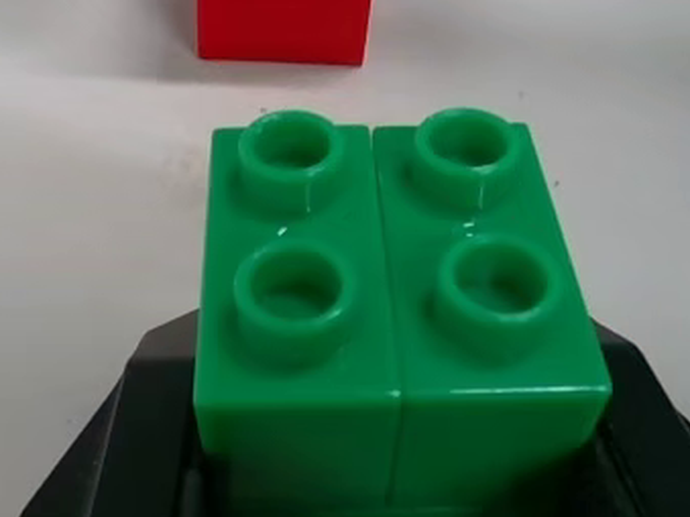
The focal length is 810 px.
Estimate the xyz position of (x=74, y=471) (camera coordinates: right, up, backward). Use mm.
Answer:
(-23, -18, -65)

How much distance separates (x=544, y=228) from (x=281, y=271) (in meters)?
0.026

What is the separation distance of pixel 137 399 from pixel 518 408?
0.106 ft

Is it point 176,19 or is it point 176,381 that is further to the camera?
point 176,19

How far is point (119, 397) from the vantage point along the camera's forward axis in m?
0.070

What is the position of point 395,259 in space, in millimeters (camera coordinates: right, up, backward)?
(5, 0, -74)

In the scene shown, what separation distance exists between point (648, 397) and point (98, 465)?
0.157ft

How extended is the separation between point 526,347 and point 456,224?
0.016 m

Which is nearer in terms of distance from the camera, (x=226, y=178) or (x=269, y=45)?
(x=226, y=178)

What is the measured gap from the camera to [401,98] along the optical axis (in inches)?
6.17

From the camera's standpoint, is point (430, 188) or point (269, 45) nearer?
point (430, 188)

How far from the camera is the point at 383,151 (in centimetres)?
8.6

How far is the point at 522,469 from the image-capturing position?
70 mm

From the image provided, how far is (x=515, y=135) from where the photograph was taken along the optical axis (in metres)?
0.083

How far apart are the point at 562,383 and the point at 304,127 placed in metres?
0.037

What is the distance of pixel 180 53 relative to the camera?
16.3 cm

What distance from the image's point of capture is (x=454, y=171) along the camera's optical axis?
7.8 cm

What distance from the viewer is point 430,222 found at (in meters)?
0.078

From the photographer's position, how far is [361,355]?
66 millimetres

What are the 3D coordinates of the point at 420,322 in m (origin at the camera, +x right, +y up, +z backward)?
(0.006, -0.005, -0.069)

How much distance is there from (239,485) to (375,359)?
0.056ft
